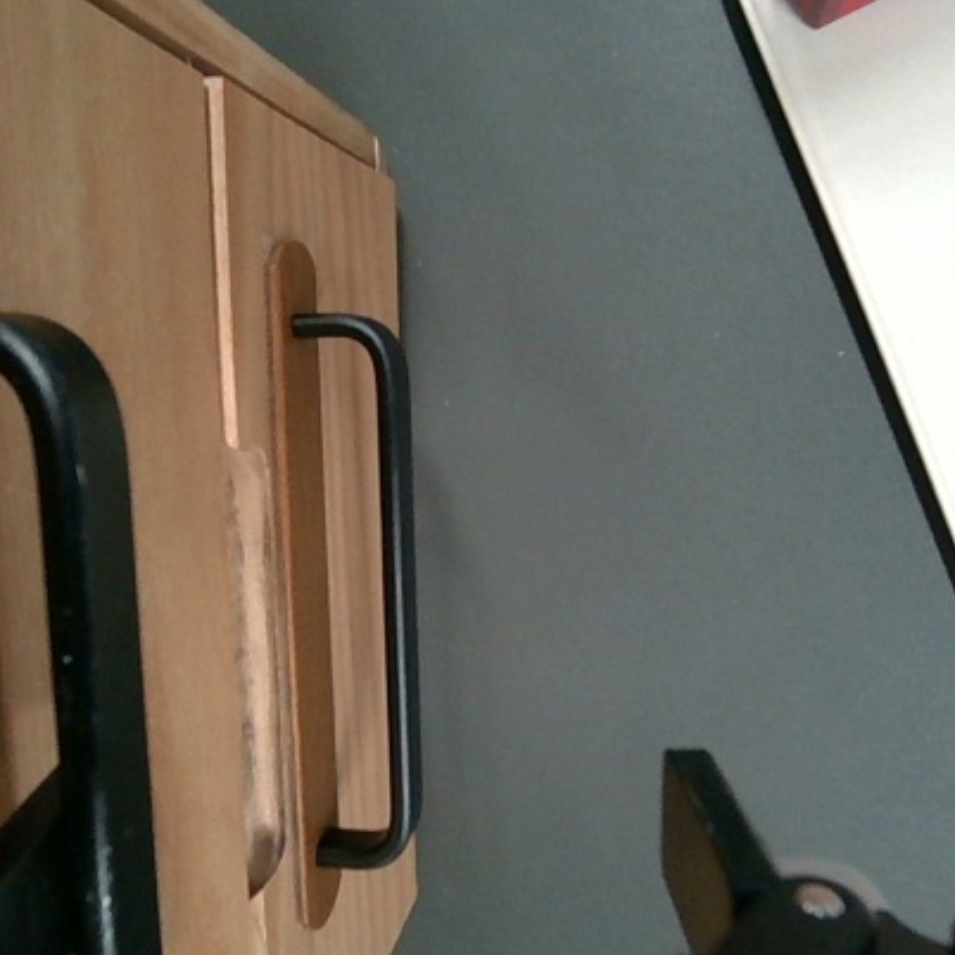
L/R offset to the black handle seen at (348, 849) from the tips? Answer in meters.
0.019 m to the left
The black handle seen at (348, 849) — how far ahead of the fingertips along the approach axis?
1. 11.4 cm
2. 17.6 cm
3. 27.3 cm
1. 11.4 cm
